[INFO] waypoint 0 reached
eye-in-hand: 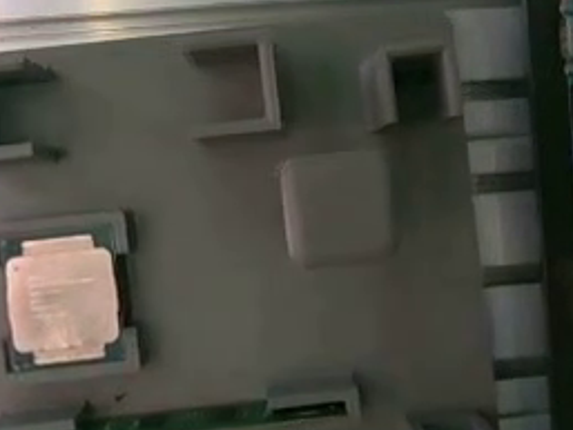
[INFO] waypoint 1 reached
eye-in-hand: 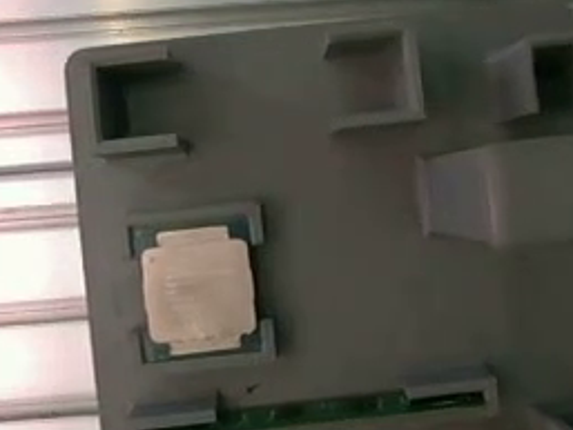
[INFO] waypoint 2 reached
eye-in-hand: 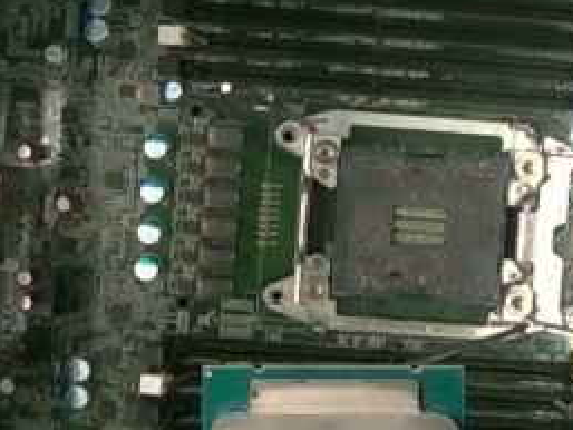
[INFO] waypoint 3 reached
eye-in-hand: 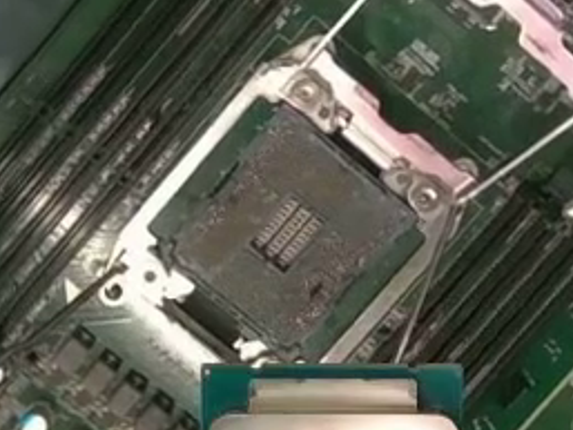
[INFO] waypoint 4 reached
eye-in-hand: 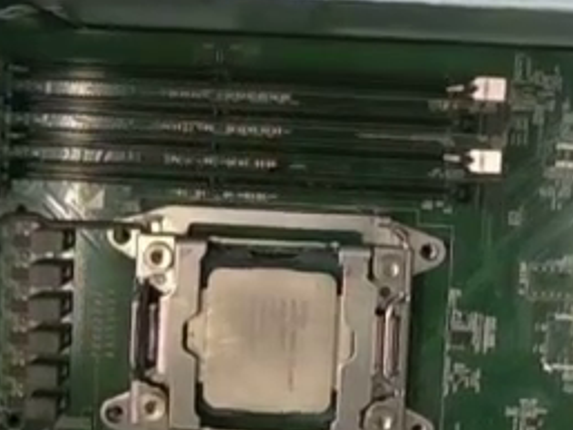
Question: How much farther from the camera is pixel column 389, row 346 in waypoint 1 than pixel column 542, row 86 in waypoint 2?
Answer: 6.9 centimetres.

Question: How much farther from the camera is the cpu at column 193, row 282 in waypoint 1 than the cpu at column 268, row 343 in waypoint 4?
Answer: 8.4 centimetres.

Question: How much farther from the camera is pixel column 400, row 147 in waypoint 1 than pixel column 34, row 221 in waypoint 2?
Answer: 6.2 centimetres.

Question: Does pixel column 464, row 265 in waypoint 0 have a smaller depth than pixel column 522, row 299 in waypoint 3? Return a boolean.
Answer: False

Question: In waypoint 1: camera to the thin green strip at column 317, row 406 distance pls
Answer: Roughly 37.0 centimetres.

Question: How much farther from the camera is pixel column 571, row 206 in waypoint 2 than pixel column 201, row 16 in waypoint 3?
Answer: 5.6 centimetres.

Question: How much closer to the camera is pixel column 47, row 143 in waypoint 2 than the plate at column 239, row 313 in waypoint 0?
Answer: 6.5 centimetres.

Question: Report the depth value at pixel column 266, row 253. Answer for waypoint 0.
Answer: Roughly 36.9 centimetres.

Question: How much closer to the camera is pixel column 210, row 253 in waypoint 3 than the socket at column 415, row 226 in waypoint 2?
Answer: 4.3 centimetres.

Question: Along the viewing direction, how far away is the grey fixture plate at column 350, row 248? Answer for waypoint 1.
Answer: Roughly 37.0 centimetres.

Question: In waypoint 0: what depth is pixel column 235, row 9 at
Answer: Roughly 37.2 centimetres.

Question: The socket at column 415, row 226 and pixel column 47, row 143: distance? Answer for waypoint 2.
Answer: Roughly 13.0 centimetres.

